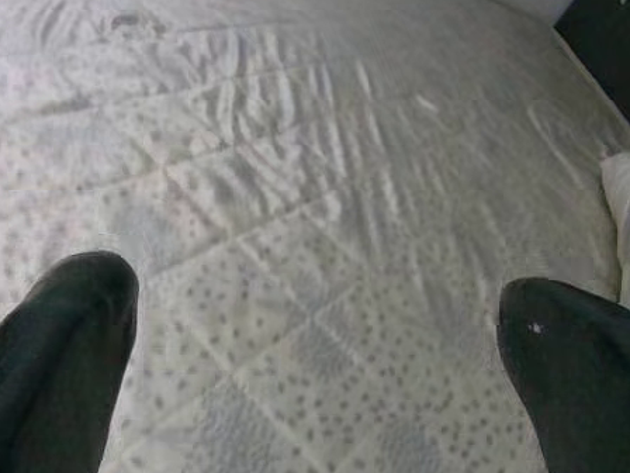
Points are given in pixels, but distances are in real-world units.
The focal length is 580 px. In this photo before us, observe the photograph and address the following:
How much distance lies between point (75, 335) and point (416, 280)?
20.38 inches

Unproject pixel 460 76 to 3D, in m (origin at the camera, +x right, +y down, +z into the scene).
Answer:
(0.247, -0.270, 0.993)

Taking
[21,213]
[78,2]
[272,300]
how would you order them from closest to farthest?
1. [21,213]
2. [272,300]
3. [78,2]

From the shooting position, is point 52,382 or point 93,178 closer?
point 52,382

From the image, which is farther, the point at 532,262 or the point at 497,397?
the point at 532,262

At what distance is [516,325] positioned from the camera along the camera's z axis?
0.318 ft

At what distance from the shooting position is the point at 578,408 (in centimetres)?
7.8

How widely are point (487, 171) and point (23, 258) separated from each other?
61.6 centimetres

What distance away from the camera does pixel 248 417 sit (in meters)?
0.389

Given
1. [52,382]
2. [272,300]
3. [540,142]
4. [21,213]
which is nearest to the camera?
[52,382]

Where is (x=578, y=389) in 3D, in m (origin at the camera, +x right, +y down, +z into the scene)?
(0.036, 0.021, 0.078)

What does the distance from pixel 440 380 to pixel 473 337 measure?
0.078m

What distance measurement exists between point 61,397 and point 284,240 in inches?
18.04

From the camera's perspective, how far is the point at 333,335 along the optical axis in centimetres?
47.4

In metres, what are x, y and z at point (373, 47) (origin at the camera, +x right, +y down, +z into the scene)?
(0.090, -0.295, 0.907)

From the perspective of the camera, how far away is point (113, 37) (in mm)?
614

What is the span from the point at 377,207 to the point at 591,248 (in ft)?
1.181

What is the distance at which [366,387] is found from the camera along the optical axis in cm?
45.3

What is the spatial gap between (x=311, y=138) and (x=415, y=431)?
1.139ft

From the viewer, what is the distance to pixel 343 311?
0.497 meters

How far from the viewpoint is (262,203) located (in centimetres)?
54.5

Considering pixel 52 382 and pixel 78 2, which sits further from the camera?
pixel 78 2

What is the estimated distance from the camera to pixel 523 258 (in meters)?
0.695
